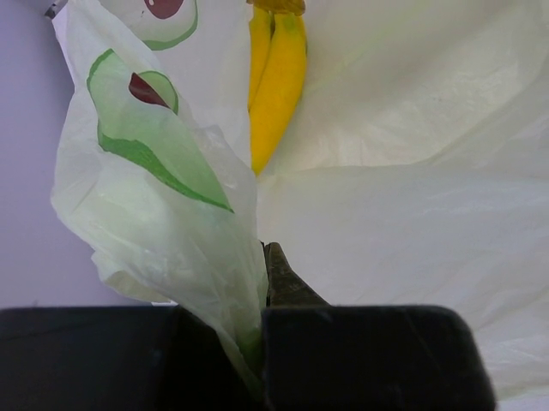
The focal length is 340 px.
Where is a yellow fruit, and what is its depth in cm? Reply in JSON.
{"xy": [280, 85], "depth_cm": 31.2}
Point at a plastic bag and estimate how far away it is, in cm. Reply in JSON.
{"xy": [425, 93], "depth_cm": 29.3}
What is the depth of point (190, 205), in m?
0.09
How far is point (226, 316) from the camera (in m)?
0.07
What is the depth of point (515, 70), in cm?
26.7
